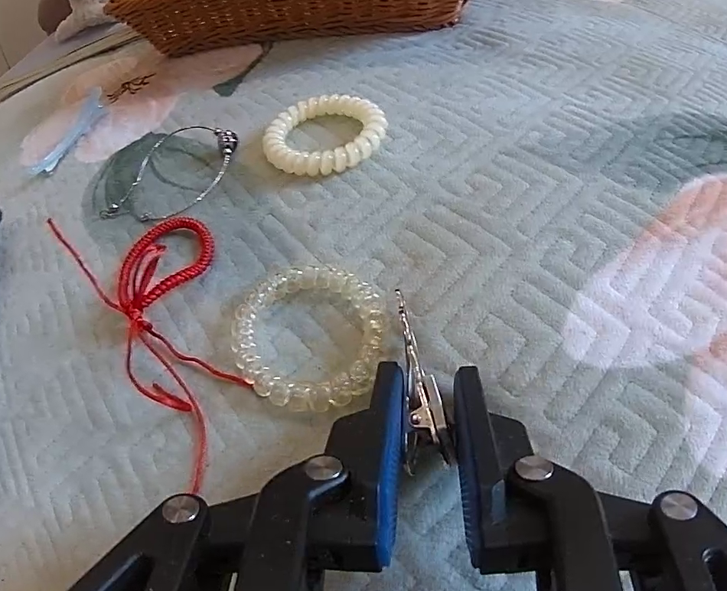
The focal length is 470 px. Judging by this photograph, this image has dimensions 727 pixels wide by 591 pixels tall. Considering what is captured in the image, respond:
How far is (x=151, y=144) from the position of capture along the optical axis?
238 mm

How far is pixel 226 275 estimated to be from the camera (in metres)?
0.168

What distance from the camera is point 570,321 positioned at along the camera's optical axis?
5.14 inches

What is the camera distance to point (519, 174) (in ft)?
0.565

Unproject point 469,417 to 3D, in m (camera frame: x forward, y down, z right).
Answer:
(0.098, 0.027, 0.022)

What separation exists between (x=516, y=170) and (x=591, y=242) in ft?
0.151

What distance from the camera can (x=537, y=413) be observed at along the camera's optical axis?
4.62 inches

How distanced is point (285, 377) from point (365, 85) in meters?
0.163

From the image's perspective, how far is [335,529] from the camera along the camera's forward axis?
2.88 inches

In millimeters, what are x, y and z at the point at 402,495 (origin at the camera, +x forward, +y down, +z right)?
(113, 51, 9)

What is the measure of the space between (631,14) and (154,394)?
1.235ft

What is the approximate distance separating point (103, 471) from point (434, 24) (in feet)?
0.979

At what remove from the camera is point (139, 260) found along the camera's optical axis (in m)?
0.175

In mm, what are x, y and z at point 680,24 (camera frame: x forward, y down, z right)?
(248, -201, 232)

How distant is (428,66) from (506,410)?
0.194 m

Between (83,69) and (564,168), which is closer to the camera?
(564,168)

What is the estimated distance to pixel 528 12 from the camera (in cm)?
27.1

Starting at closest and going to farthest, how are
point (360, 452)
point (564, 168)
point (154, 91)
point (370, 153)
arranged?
point (360, 452) < point (564, 168) < point (370, 153) < point (154, 91)

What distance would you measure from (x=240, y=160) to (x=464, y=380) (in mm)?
150

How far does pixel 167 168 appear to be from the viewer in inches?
8.55

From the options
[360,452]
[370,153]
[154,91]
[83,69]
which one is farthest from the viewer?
[83,69]

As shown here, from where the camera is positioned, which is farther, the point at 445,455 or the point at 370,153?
the point at 370,153
